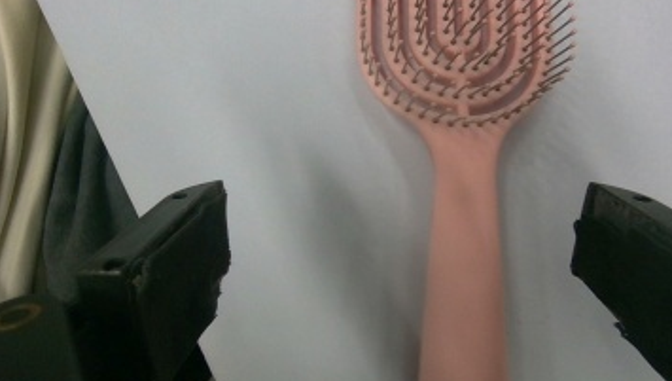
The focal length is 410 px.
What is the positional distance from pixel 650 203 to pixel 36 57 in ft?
0.814

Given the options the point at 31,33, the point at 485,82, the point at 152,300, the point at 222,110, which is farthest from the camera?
the point at 31,33

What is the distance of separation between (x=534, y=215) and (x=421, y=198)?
0.043m

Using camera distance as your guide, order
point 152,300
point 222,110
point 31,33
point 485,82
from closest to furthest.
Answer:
point 152,300 → point 485,82 → point 222,110 → point 31,33

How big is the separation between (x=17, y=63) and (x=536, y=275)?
9.51 inches

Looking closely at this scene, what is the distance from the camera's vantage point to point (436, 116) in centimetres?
13.5

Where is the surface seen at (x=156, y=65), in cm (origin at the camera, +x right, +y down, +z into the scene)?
(-6.9, -4.8, 16.0)

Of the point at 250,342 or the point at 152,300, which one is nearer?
the point at 152,300

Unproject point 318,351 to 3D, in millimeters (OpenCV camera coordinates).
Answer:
(-6, 59, 154)

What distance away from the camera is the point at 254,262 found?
15.6cm

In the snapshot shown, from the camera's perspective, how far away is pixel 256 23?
0.157 meters

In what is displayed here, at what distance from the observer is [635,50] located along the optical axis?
0.147 metres

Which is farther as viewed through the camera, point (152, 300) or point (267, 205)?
point (267, 205)

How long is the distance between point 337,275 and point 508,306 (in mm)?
64

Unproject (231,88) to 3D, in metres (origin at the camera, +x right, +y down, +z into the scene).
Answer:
(-0.039, -0.039, 0.158)

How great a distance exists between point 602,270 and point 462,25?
0.092 meters

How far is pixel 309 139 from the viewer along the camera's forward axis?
0.510 ft

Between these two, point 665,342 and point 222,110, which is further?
point 222,110

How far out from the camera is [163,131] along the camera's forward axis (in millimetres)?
159

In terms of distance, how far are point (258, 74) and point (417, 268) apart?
0.094 metres

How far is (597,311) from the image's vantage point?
5.79 inches

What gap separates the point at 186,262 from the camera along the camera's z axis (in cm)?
7.7

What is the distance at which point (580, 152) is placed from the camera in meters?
0.148
